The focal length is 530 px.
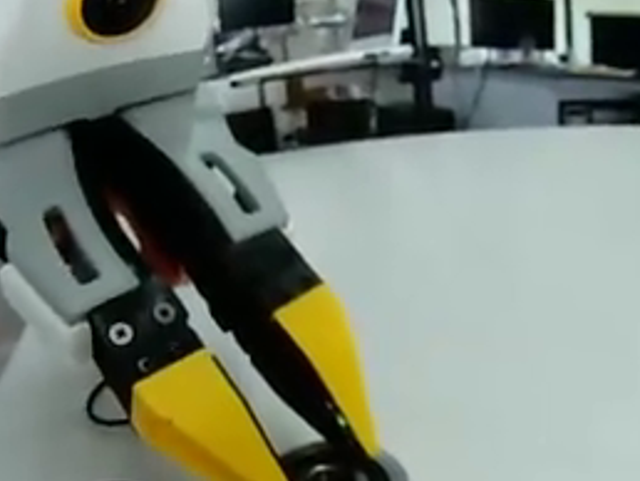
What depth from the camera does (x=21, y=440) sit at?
177mm

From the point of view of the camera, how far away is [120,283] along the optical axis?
12.0cm

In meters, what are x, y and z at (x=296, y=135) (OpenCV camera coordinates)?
(-0.193, -0.857, 4.194)

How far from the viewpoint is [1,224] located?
11.8 centimetres

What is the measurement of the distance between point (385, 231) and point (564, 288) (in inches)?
5.18

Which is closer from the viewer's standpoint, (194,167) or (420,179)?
(194,167)

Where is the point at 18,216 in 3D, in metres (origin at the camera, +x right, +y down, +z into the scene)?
(-0.077, -0.008, 0.119)

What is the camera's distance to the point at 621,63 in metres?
2.86

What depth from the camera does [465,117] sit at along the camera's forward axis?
251.8 cm

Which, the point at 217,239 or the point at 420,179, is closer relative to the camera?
the point at 217,239

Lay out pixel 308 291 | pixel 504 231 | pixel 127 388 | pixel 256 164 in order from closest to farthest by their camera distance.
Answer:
pixel 127 388
pixel 308 291
pixel 256 164
pixel 504 231

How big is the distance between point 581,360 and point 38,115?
21.5 cm

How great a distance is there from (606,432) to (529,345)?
0.06 m

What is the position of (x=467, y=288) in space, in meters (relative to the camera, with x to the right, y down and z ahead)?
(0.076, 0.024, 0.263)

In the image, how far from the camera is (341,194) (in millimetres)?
443

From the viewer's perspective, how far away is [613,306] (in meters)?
0.23

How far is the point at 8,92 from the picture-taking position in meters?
0.11

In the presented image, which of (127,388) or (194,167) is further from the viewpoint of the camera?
(194,167)

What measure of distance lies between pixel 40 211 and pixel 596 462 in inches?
7.13

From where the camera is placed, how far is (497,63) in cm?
254.2

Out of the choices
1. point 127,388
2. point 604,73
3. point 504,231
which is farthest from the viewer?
point 604,73

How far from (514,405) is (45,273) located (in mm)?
159

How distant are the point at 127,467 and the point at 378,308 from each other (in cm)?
13.9
